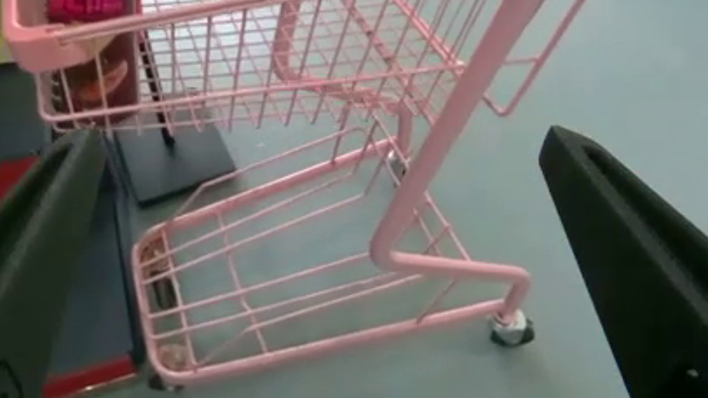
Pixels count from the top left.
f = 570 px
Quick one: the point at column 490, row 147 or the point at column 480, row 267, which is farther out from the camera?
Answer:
point at column 490, row 147
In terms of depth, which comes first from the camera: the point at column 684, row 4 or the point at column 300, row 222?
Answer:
point at column 300, row 222
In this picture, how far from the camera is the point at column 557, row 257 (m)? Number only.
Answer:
1.23
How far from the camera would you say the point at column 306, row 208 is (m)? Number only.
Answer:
1.18
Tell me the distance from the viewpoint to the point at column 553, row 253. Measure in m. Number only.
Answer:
1.23
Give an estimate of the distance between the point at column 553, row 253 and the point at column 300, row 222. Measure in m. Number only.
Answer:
0.52
